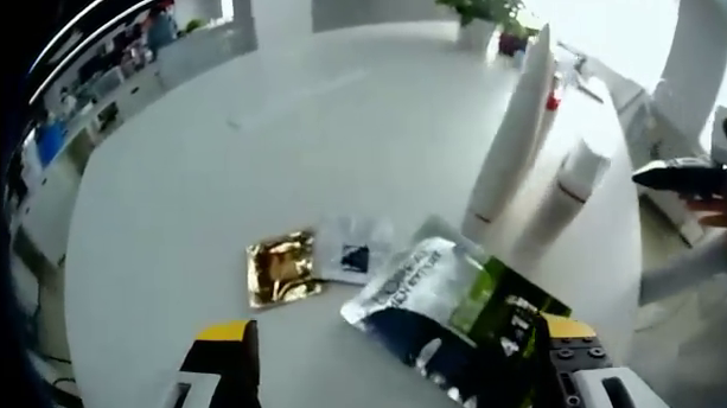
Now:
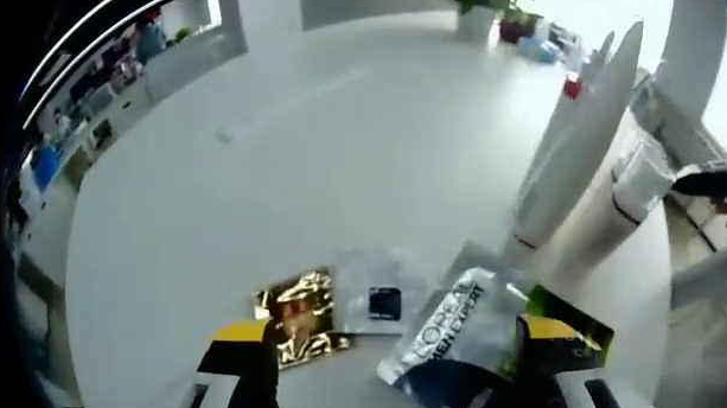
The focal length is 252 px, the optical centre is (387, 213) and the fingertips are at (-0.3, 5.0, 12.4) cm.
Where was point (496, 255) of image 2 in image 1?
[455, 228]
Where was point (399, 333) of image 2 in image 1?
[364, 283]
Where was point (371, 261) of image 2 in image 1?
[349, 225]
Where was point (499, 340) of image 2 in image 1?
[452, 298]
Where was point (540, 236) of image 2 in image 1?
[491, 211]
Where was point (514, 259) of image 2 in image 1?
[471, 231]
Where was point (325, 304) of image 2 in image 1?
[306, 256]
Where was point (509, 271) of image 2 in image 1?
[465, 242]
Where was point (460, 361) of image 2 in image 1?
[414, 311]
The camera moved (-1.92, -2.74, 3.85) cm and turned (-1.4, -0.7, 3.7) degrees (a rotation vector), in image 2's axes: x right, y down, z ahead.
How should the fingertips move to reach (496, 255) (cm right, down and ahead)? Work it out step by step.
In image 1: (455, 228)
Lens distortion: small
With the camera's turn undone = (455, 228) rotated by (1.4, 0.7, -3.7) degrees = (459, 217)
Disparity in y = 217 - 255 = -38 px
Pixels from centre = 217 - 213 = 4 px
Depth = (focal length * move down - pixels from centre * move ahead) / disparity = (252 * (-2.74) - 4 * 3.85) / (-38) = (-690.48 - 15.4) / (-38) = -705.88 / (-38) = 18.6 cm
Right of the camera ~ 8.7 cm
Down from the camera ~ 3.4 cm
From the fingertips = (right, down, depth) - fingertips = (8.7, 3.4, 18.6) - (-0.3, 5.0, 12.4) = (9.0, -1.6, 6.2) cm
Would the fingertips close on that exact spot? no
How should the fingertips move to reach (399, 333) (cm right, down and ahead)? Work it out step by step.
In image 1: (364, 283)
Lens distortion: too large to triangulate
Estimated depth ~ 14.8 cm
Right of the camera ~ 0.8 cm
Down from the camera ~ 7.7 cm
From the fingertips = (right, down, depth) - fingertips = (0.8, 7.7, 14.8) - (-0.3, 5.0, 12.4) = (1.1, 2.7, 2.4) cm
Would the fingertips close on that exact spot? no
